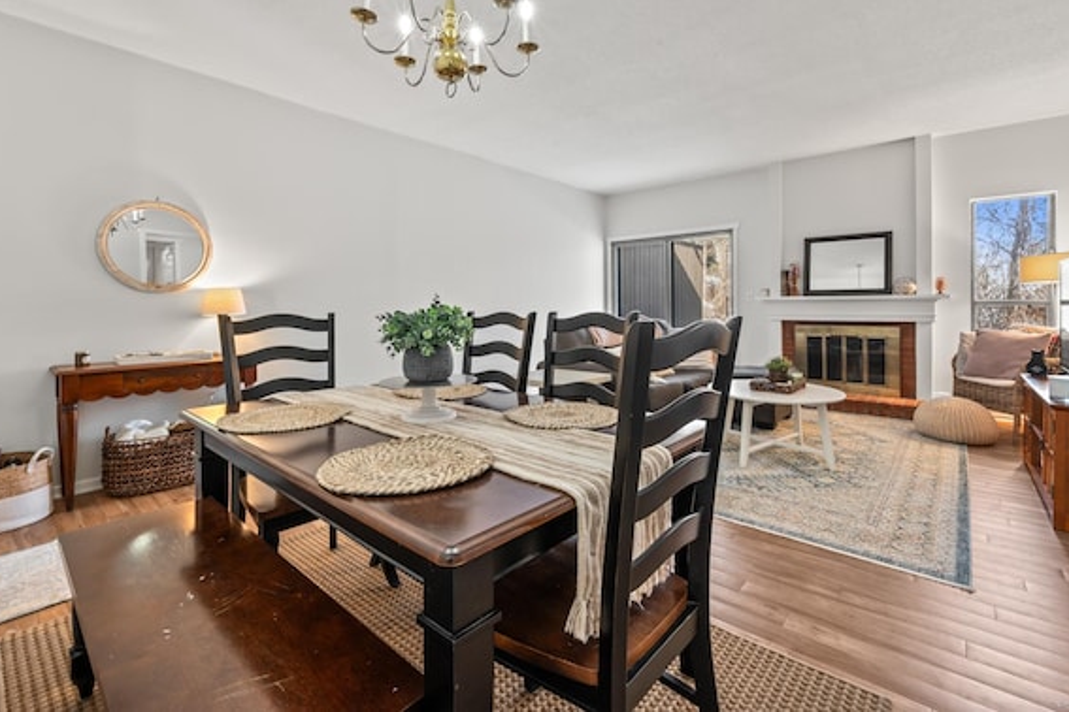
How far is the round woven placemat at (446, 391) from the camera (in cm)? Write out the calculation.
Opposite edges: (395, 395), (487, 390)
Real size ≈ 34.0 cm
Size in pixels = √((487 − 395)² + (395 − 390)²) = 92 px
Focal length ≈ 520 px
Depth = focal length × real size / size in pixels = 520 × 34.0 / 92 = 192.2 cm
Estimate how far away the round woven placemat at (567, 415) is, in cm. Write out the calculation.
Opposite edges: (503, 415), (617, 415)
Real size ≈ 34.0 cm
Size in pixels = 617 − 503 = 114 px
Depth = focal length × real size / size in pixels = 520 × 34.0 / 114 = 155.1 cm
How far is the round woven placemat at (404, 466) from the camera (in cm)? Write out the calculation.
Opposite edges: (318, 482), (490, 453)
Real size ≈ 37.6 cm
Size in pixels = √((490 − 318)² + (482 − 453)²) = 174 px
Depth = focal length × real size / size in pixels = 520 × 37.6 / 174 = 112.4 cm
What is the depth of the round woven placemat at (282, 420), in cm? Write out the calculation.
Opposite edges: (217, 423), (348, 414)
Real size ≈ 39.0 cm
Size in pixels = √((348 − 217)² + (423 − 414)²) = 131 px
Depth = focal length × real size / size in pixels = 520 × 39.0 / 131 = 154.8 cm
